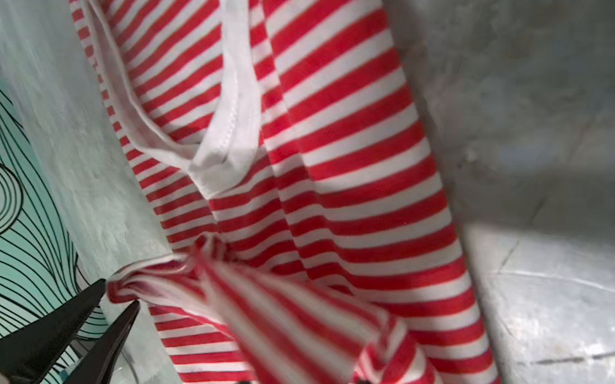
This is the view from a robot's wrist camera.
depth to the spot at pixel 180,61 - 16.0 centimeters
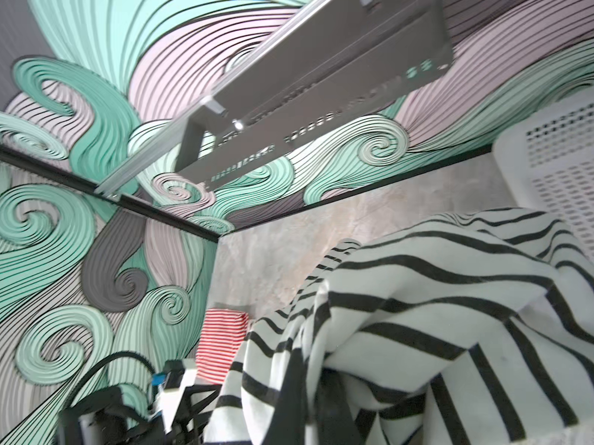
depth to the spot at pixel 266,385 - 11.4 centimeters
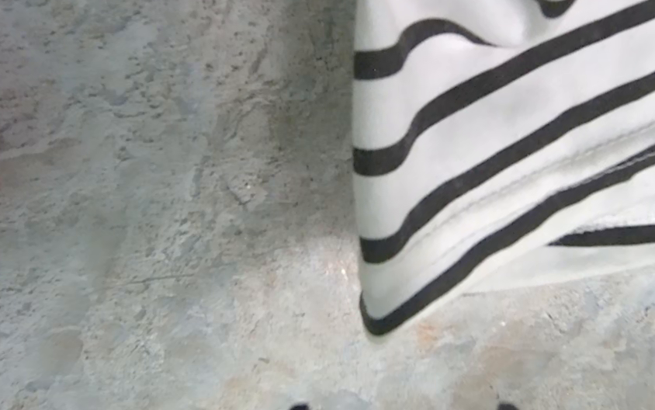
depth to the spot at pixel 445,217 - 12.6 centimeters
